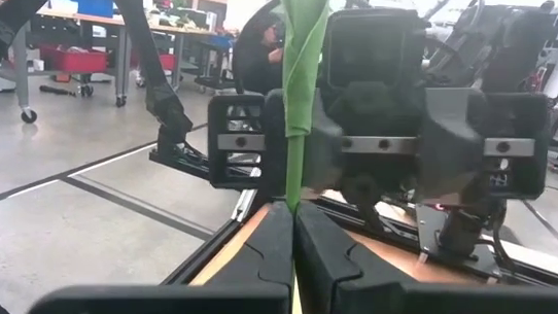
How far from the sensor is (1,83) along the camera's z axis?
10.450 feet

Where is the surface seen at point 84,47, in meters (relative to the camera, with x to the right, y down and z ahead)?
(-2.101, -1.181, 3.496)

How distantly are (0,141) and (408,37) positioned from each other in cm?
305.0

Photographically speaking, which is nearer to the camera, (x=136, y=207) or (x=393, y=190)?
(x=393, y=190)

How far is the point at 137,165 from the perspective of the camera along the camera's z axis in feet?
8.067

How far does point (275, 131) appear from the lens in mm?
180

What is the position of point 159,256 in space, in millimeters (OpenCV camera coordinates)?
(-585, 486, 1583)

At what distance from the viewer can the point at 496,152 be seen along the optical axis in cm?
17.8

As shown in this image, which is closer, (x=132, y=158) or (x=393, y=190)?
(x=393, y=190)

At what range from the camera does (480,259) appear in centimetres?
56.5

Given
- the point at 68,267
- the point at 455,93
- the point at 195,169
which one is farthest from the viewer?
the point at 68,267

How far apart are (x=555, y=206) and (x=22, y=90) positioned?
5.205 m

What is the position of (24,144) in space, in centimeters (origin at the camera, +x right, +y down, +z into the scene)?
(-191.5, -9.3, 238.3)

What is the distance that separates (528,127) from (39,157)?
277.6 centimetres

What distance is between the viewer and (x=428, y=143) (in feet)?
0.552

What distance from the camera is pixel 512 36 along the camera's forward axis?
362 mm

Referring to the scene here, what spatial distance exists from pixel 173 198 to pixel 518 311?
2216 millimetres

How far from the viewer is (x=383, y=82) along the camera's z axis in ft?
0.651

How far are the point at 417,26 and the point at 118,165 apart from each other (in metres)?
2.544

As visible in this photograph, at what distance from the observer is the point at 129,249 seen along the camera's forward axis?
1585mm

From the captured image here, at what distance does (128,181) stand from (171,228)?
61.3 centimetres

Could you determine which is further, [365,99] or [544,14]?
[544,14]

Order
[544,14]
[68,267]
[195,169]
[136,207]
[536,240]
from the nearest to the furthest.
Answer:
[544,14] < [195,169] < [68,267] < [136,207] < [536,240]
